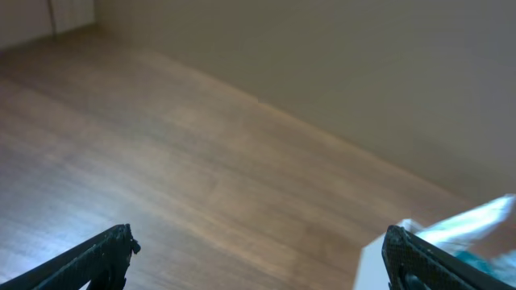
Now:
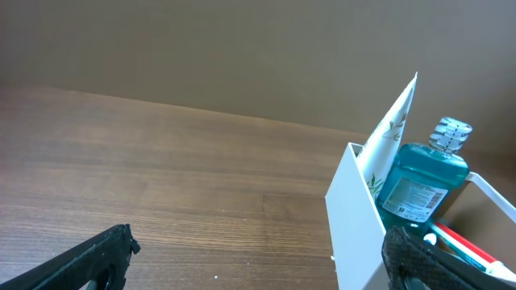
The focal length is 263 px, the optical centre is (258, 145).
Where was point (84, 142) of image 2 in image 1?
[178, 124]
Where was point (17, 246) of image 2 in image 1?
[121, 212]
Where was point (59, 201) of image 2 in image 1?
[151, 180]
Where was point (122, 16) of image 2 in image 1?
[237, 10]
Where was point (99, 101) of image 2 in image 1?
[197, 79]
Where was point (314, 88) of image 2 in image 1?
[398, 126]
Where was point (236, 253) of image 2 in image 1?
[268, 277]
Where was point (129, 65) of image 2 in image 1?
[230, 54]
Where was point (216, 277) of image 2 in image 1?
out of view
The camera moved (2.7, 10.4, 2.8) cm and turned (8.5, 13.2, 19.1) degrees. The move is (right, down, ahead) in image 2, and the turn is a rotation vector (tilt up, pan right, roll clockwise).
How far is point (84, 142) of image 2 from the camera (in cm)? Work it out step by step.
Same point in image 1: (178, 124)
Lens distortion: small
With the camera's turn undone = (178, 124) rotated by (-8.5, -13.2, -19.1) degrees = (110, 204)
Shift in y = 204 − 142 = 62 px
Pixels from centre = 204 − 145 = 59 px
Depth = (focal length × move down − pixels from centre × move ahead) ÷ shift = (263 × 10.4 − 59 × 2.8) ÷ 62 = (2735.2 − 165.2) ÷ 62 = 2570 ÷ 62 = 41.5 cm
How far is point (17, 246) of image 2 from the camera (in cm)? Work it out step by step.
Same point in image 1: (121, 212)
Lens distortion: small
With the camera's turn undone = (121, 212) rotated by (-8.5, -13.2, -19.1) degrees = (65, 334)
Shift in y = 334 − 246 = 88 px
Pixels from centre = 334 − 145 = 189 px
Depth = (focal length × move down − pixels from centre × move ahead) ÷ shift = (263 × 10.4 − 189 × 2.8) ÷ 88 = (2735.2 − 529.2) ÷ 88 = 2206 ÷ 88 = 25.1 cm
